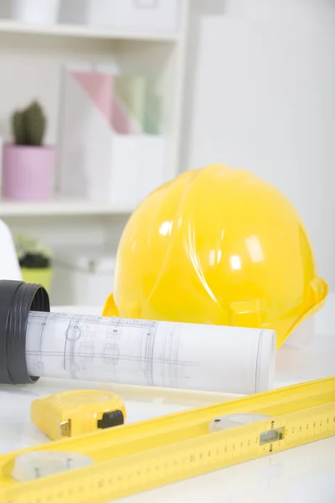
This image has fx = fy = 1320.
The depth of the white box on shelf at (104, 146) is 2.46 m.
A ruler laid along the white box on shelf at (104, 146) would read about 0.28 m.
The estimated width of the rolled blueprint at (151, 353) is 0.07 m.
